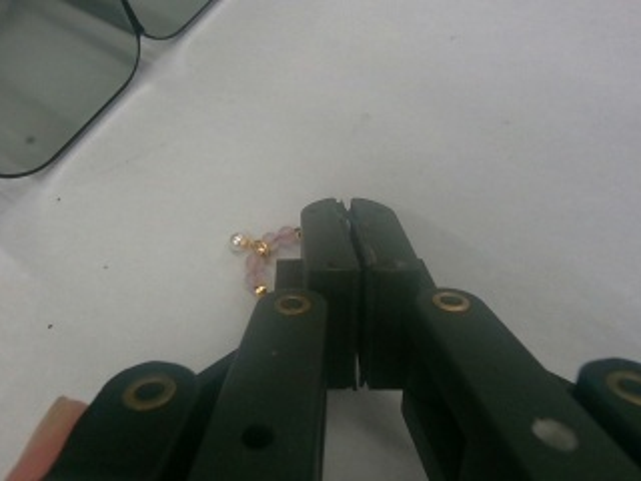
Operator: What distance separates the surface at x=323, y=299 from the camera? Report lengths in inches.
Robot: approx. 2.8 inches
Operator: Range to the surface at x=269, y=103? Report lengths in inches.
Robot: approx. 5.2 inches
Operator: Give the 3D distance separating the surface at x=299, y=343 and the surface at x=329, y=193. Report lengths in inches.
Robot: approx. 2.5 inches
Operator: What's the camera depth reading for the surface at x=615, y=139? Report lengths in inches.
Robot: approx. 4.8 inches
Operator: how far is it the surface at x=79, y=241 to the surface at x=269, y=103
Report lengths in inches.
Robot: approx. 2.7 inches
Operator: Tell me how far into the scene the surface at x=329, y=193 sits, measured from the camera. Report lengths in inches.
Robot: approx. 4.7 inches
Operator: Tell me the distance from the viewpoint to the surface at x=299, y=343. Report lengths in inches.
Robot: approx. 2.4 inches
